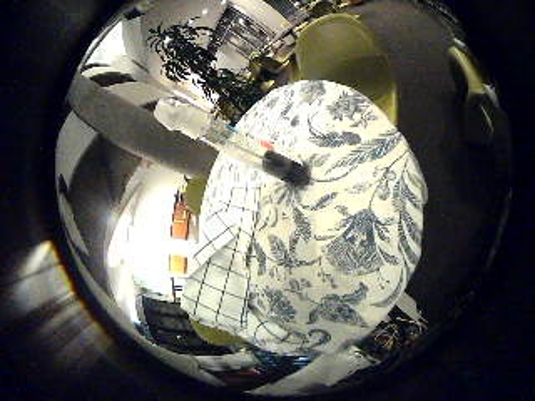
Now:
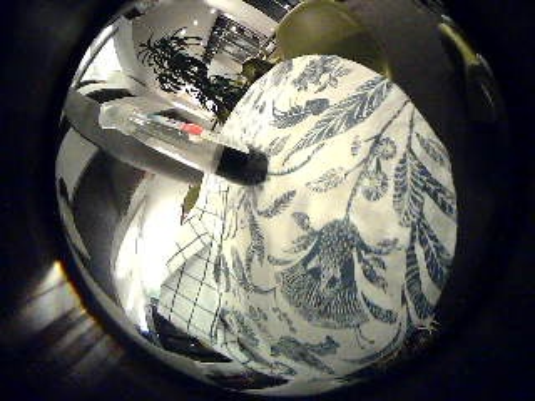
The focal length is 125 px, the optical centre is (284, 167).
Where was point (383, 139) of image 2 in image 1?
[391, 170]
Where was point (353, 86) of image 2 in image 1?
[378, 131]
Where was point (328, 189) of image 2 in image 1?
[359, 193]
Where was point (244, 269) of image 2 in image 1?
[288, 250]
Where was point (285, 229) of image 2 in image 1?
[329, 216]
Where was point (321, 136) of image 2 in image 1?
[355, 161]
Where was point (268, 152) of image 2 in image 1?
[309, 163]
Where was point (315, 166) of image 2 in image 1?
[350, 179]
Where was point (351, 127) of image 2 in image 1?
[374, 160]
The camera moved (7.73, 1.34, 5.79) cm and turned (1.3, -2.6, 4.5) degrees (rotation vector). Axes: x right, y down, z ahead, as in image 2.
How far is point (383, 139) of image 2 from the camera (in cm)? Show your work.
Match in image 1: (391, 170)
Lens distortion: too large to triangulate
Depth by eye ≈ 6.7 cm
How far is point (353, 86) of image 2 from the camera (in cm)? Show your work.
Match in image 1: (378, 131)
Lens distortion: too large to triangulate
Depth by eye ≈ 9.3 cm
